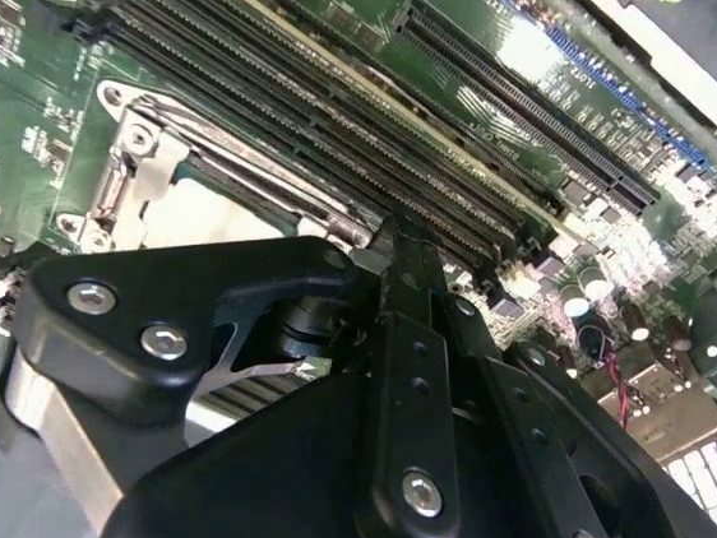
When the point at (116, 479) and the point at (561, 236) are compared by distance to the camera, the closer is the point at (116, 479).
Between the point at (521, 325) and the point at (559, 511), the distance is 0.13 metres.
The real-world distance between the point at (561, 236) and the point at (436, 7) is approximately 0.07 metres.
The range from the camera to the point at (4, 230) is 0.19 metres.
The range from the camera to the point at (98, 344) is 0.07 metres.
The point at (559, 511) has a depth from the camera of 0.07 metres.
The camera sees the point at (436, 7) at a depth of 0.13 metres.
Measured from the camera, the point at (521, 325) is 0.19 metres away.
